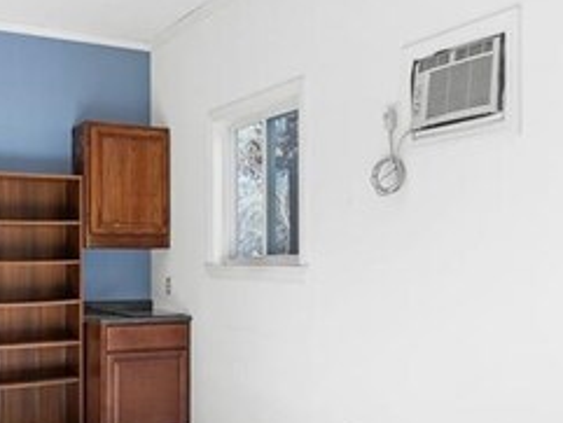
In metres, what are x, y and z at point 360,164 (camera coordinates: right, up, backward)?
(0.34, 0.20, -3.47)

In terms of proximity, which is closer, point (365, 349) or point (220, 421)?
point (365, 349)

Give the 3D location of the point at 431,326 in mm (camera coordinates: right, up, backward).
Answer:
(590, -472, -3077)

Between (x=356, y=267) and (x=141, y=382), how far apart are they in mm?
1871

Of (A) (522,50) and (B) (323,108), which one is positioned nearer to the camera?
(A) (522,50)

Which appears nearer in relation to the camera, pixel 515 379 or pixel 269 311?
pixel 515 379

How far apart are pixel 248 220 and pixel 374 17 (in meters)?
1.58

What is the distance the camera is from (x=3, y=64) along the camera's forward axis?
4926mm

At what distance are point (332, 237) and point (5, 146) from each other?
254 cm

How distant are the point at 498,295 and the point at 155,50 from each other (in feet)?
11.6

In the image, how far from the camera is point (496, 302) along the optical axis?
2.82 metres

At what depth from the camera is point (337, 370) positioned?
11.7 feet

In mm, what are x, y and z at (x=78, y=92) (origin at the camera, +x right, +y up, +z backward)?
(-1467, 848, -5218)

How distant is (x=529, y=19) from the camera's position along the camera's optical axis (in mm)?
2782

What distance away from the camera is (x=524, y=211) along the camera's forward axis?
2749 millimetres

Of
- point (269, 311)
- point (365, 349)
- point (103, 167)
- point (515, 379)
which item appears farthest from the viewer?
point (103, 167)

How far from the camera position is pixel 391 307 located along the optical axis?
3273 millimetres

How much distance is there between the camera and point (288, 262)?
13.5 ft

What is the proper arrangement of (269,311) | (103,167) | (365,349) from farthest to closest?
(103,167) → (269,311) → (365,349)

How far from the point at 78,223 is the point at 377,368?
2388 millimetres

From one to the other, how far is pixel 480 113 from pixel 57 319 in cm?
326

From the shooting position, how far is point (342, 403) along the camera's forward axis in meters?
3.52

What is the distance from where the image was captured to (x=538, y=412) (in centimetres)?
266
